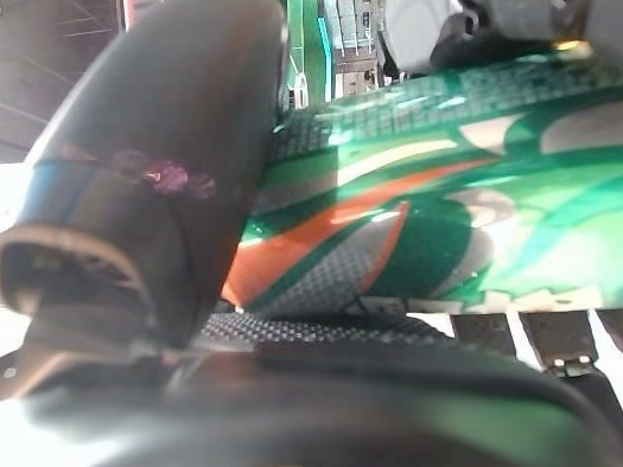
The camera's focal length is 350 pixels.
Prompt: The can at pixel column 456, row 204 — depth? No need to be exact.
Response: 63 mm, roughly.

Prompt: The point at column 565, row 285 and the point at column 178, row 174: which one is nearer to the camera?
Response: Pretty sure it's the point at column 178, row 174.

Prompt: Give the depth of the point at column 395, row 173 relative to the camera. No need to be exact.
Response: It's 63 mm away.

Prompt: Determine the distance from the point at column 395, row 173 to the can at pixel column 456, row 204. No need to be exact.
Response: 11 mm

Prompt: What's the range from the camera to the point at column 272, row 242? No need to be exact.
Response: Depth: 63 mm.

